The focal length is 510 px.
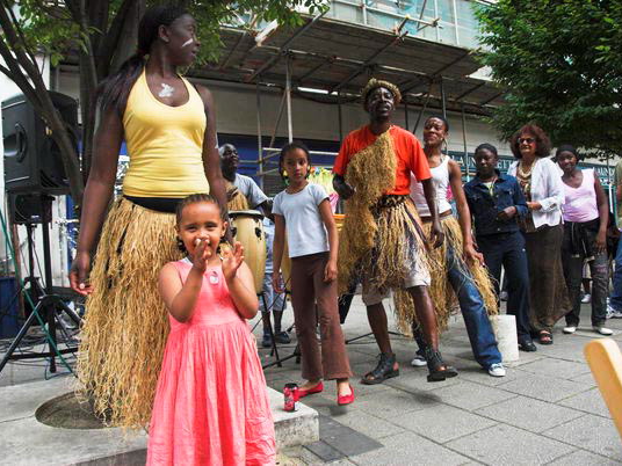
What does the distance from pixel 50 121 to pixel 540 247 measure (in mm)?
4215

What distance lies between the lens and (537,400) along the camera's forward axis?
316cm

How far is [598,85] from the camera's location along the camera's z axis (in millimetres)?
7502

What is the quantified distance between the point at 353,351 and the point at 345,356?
173 centimetres

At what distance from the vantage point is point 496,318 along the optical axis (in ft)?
13.4

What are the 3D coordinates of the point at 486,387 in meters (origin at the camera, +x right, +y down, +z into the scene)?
(1.19, 1.05, 3.49)

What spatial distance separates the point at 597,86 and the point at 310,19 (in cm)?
461

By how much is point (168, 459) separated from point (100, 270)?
0.85 m

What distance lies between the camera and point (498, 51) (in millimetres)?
8443

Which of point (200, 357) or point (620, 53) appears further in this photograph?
point (620, 53)

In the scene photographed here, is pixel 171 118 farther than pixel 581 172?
No

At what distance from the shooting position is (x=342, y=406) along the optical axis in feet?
10.5

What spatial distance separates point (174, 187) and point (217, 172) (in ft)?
1.08

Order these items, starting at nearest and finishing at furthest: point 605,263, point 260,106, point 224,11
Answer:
point 224,11
point 605,263
point 260,106

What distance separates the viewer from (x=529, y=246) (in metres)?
4.96

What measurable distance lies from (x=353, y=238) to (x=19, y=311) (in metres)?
5.22

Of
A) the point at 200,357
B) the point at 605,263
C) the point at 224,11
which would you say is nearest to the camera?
the point at 200,357

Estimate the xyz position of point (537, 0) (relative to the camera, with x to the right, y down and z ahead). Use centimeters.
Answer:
(345, -354, 782)

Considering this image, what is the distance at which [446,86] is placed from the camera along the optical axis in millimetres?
12875

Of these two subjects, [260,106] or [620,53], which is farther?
[260,106]

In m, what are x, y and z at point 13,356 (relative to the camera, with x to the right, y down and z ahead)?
(-2.25, 0.93, 3.85)

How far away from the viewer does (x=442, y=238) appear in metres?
3.78

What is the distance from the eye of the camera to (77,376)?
7.86 feet
